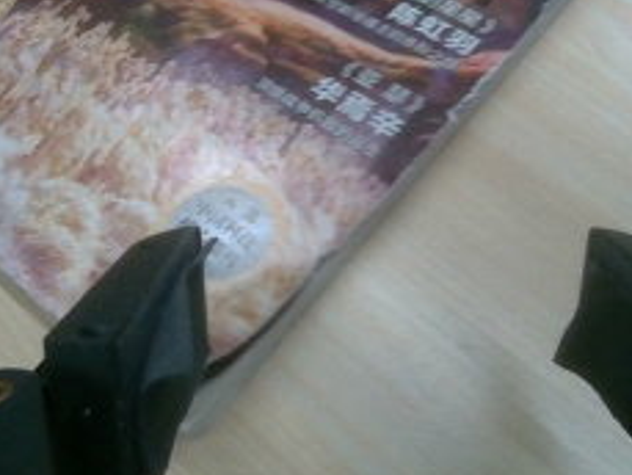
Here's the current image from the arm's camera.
the point at (x=511, y=40) z-depth	6.1 inches
the point at (x=296, y=73) depth	6.0 inches
distance from camera to the point at (x=619, y=136)	5.9 inches
true distance the point at (x=619, y=136) to the point at (x=296, y=73)	3.3 inches
the point at (x=586, y=288) depth from viewpoint	3.5 inches
measured depth of the point at (x=194, y=291)	3.5 inches
lens-to-point at (x=517, y=421) distance	4.7 inches
depth at the point at (x=285, y=95)	5.9 inches
